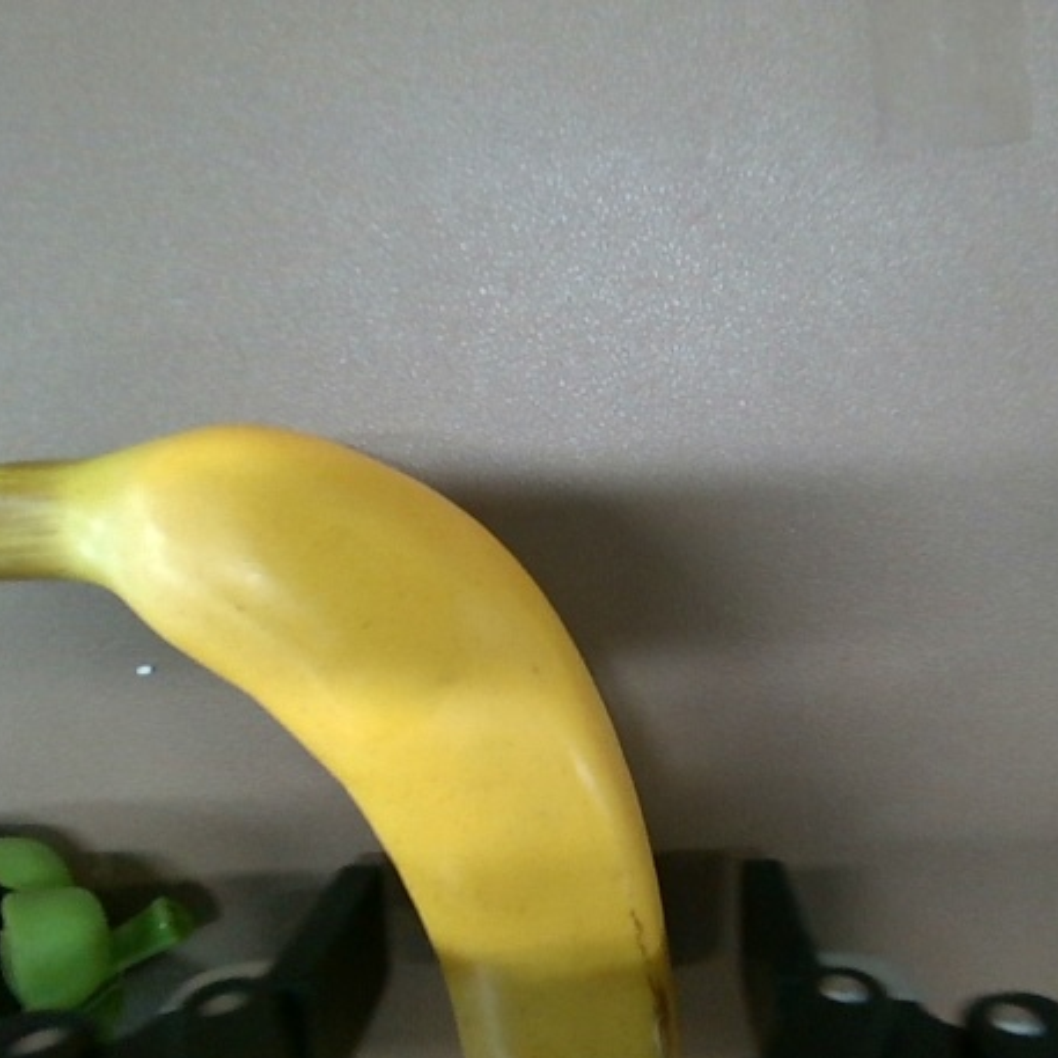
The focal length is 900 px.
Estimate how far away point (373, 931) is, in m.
0.154
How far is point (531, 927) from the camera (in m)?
0.116
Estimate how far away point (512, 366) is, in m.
0.141
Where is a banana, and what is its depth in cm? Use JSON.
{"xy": [292, 561], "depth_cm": 11.5}
